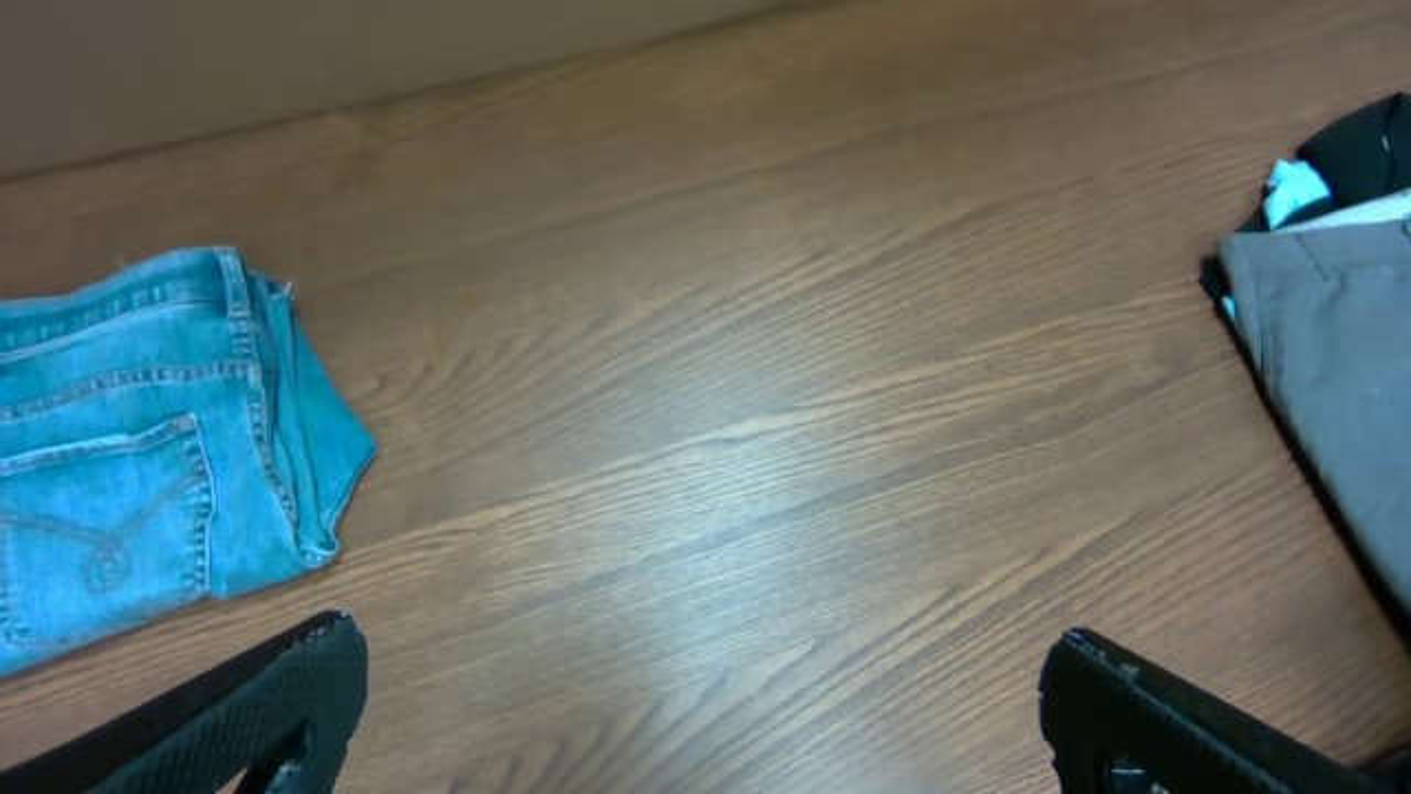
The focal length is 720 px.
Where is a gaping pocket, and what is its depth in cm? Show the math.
Location: (104, 497)
Edges: (80, 441), (124, 626)
Apparent size = √((124 - 80)² + (626 - 441)²) = 190 px
Actual size ≈ 12.0 cm
Depth = focal length × actual size / apparent size = 720 × 12.0 / 190 = 45.5 cm
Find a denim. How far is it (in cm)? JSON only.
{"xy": [188, 448], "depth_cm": 45.5}
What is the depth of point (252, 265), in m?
0.556
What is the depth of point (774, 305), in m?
0.578
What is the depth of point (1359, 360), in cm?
56.3
